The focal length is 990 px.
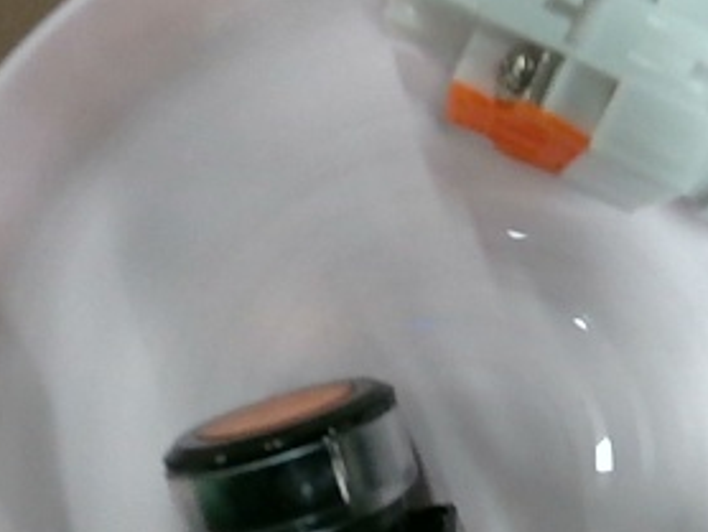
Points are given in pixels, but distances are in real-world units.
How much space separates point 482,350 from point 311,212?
3.5 cm

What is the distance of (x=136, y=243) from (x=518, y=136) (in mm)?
63

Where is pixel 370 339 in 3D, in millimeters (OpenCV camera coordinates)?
(3, 12, 158)

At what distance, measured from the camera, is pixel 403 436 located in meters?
0.144

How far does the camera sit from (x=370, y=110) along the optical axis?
155 mm

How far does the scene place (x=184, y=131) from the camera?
0.157 m

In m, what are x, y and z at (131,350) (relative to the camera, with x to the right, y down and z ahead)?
(-0.035, 0.013, 0.160)

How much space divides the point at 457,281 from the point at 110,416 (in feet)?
0.195

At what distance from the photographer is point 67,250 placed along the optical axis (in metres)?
0.159

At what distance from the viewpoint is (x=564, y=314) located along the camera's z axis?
6.10 inches

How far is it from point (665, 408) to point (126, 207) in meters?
0.091

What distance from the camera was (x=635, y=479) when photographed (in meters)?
0.153

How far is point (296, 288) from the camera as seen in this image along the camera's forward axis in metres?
0.158

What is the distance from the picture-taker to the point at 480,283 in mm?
156

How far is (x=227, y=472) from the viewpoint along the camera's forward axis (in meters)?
0.132

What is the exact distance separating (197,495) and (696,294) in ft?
0.266

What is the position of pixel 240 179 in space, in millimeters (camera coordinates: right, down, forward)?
(-18, -14, 157)

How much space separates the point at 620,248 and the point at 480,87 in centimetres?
4.0
